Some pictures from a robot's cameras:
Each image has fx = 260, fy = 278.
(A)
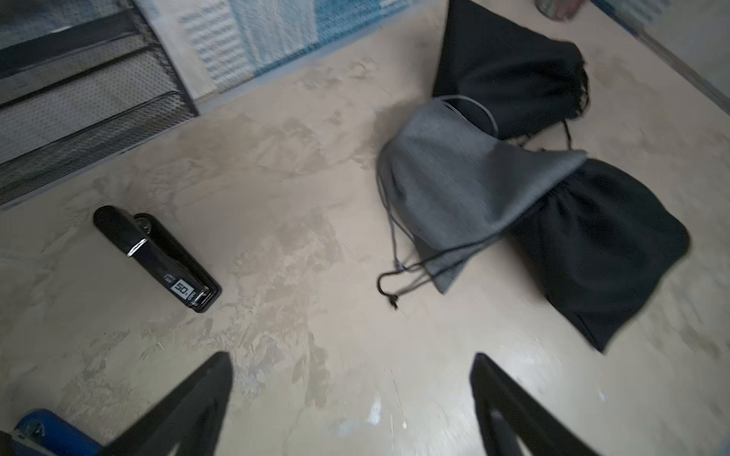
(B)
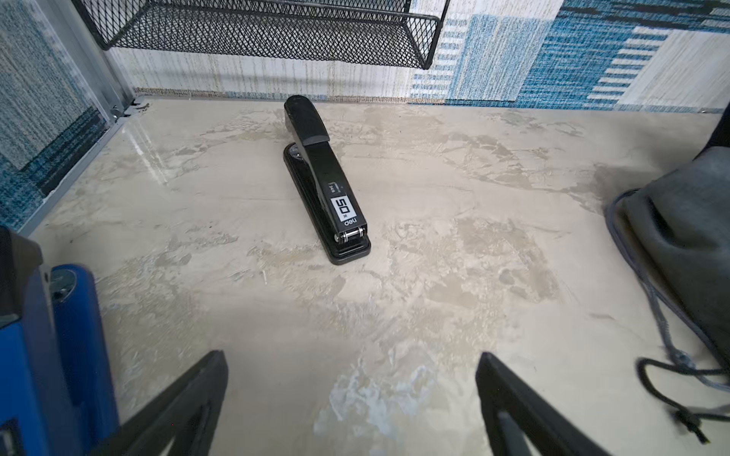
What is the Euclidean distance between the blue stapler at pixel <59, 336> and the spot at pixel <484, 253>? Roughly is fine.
295 mm
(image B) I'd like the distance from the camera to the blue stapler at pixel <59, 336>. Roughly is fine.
146 mm
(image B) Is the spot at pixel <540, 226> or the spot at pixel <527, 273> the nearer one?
the spot at pixel <527, 273>
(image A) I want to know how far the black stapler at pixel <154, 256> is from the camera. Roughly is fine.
277 mm
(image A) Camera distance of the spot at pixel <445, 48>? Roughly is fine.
371 mm
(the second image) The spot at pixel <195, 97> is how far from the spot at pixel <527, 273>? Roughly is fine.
439 mm
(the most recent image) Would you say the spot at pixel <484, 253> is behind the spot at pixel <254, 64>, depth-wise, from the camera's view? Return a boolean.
false
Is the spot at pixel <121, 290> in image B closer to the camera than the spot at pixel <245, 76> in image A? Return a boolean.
true
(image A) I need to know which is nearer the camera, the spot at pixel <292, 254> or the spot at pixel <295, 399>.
the spot at pixel <295, 399>
